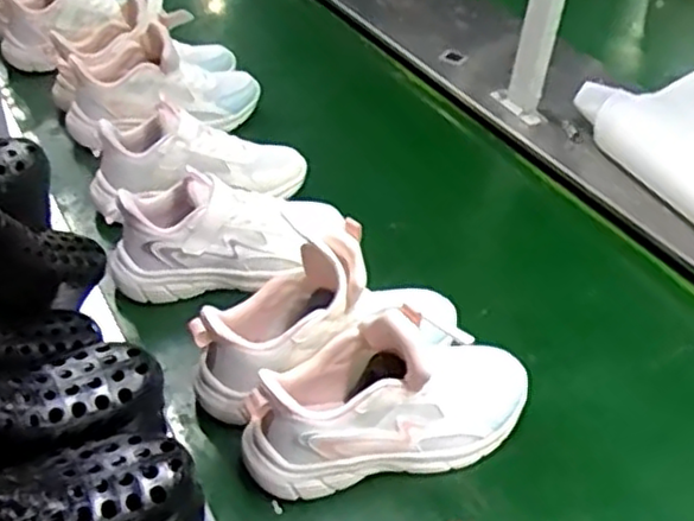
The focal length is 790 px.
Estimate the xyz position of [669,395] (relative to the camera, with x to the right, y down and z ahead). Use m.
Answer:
(0.297, 0.126, 0.749)

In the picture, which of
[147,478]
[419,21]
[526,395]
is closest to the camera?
[147,478]

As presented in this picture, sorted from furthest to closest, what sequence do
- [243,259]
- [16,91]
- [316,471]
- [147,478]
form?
[16,91] > [243,259] > [316,471] > [147,478]

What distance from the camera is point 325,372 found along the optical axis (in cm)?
64.5

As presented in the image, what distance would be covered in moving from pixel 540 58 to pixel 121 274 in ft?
1.91

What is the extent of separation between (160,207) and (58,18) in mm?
540

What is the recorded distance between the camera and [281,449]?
1.976 ft

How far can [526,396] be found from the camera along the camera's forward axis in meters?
0.69

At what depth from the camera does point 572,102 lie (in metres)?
1.08

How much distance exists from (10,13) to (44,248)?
2.241ft

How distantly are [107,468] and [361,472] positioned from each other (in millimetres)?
236

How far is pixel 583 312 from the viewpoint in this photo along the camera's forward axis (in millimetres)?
846

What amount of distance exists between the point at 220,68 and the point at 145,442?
0.72m

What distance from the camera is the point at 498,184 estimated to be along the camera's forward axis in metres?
1.05

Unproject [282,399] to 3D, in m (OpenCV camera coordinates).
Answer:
(-0.048, 0.104, 0.582)

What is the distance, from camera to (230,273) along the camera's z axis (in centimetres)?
80.5

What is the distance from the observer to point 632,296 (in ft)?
2.83

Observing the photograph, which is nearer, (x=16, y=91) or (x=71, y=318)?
(x=71, y=318)

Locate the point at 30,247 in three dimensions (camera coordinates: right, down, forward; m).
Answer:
(-0.246, -0.010, 0.597)

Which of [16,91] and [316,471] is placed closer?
[316,471]

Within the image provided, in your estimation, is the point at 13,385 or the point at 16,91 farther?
the point at 16,91

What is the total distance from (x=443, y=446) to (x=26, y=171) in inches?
16.47

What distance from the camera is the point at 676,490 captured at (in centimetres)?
66.7
